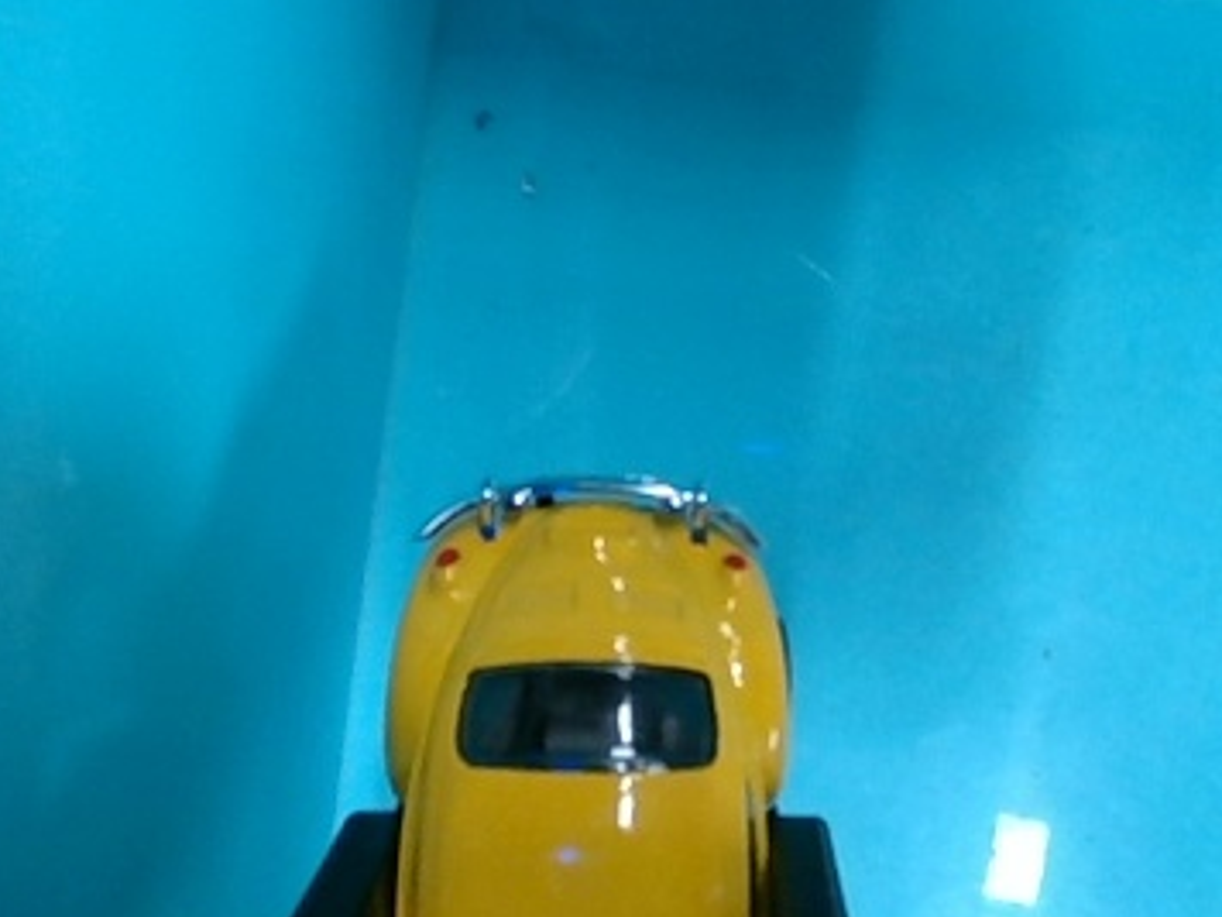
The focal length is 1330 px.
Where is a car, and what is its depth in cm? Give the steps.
Location: (585, 733)
Endpoints: (399, 852), (766, 855)
Size in the image = sqrt((766 - 399)**2 + (855 - 852)**2) = 367 px
Physical size ~ 3.7 cm
Depth = focal length * physical size / size in the image = 1330 * 3.7 / 367 = 13.4 cm
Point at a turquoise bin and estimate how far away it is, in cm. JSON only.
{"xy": [1079, 94], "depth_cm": 19.6}
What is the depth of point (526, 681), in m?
0.135
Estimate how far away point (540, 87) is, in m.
0.202
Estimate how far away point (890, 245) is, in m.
0.199
